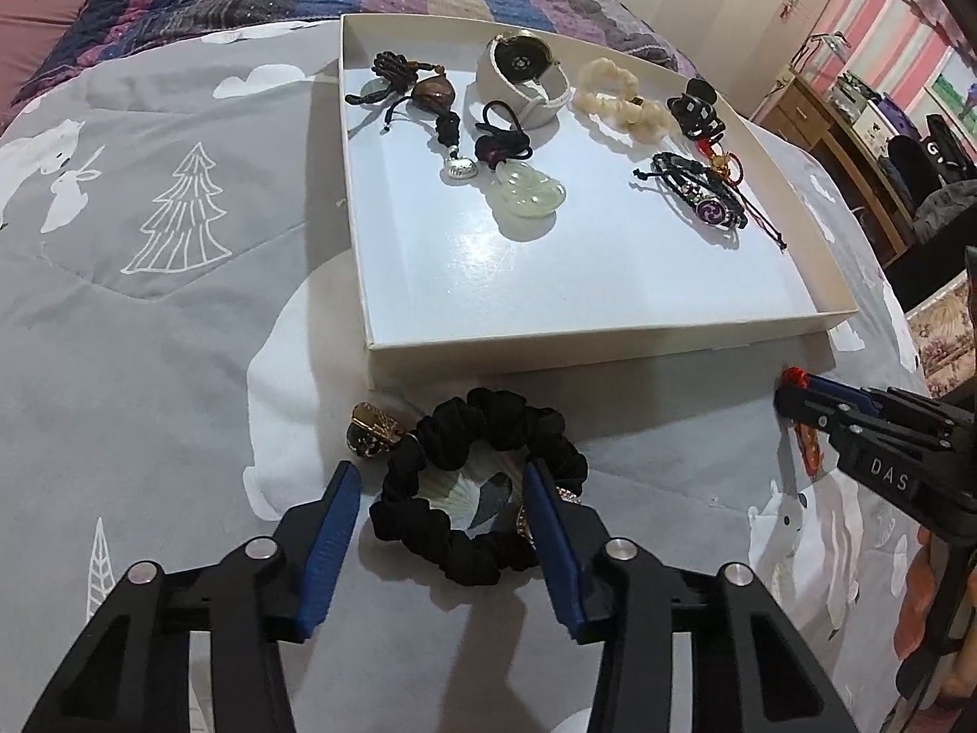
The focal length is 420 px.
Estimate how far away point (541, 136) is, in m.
0.206
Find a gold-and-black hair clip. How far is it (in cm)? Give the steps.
Pixel: (372, 432)
Endpoints: (350, 421), (393, 447)
Apparent size = √((393 − 350)² + (447 − 421)²) = 50 px
True size ≈ 1.5 cm
Depth = focal length × true size / apparent size = 420 × 1.5 / 50 = 12.6 cm
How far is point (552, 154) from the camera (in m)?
0.201
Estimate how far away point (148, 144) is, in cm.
16.4
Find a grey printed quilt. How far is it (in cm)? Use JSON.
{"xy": [102, 341], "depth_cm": 12.4}
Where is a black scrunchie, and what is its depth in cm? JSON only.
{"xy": [479, 483], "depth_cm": 13.1}
